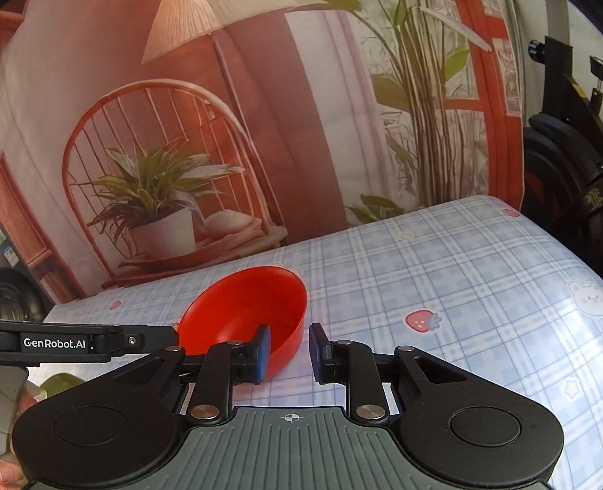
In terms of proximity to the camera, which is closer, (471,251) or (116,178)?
(471,251)

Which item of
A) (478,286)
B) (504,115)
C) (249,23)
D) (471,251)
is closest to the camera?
(478,286)

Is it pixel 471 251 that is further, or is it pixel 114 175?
pixel 114 175

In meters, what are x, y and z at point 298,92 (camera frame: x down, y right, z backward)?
(-0.252, 0.015, -0.365)

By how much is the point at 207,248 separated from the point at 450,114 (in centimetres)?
49.9

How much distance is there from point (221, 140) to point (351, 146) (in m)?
0.205

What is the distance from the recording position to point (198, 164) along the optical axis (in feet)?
1.416

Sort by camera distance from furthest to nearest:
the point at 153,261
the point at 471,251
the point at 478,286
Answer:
1. the point at 153,261
2. the point at 471,251
3. the point at 478,286

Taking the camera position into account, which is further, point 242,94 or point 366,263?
point 242,94

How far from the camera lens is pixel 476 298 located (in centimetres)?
21.2

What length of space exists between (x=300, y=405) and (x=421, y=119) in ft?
1.415

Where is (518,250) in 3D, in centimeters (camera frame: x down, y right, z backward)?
(-1.4, 25.0, -23.1)

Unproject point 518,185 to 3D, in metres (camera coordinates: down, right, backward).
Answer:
(-0.156, 0.462, -0.409)

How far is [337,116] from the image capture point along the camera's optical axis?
0.388 metres

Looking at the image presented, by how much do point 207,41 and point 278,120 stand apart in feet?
0.566

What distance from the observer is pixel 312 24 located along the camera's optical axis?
0.967 ft

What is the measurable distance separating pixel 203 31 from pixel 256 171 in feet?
0.833

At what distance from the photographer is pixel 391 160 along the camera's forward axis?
42.4 centimetres

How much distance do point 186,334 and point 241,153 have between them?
319mm

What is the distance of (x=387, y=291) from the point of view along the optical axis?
0.848ft

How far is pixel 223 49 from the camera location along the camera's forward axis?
12.49 inches

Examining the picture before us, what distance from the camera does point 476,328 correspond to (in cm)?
19.0

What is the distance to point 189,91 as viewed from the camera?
0.355m
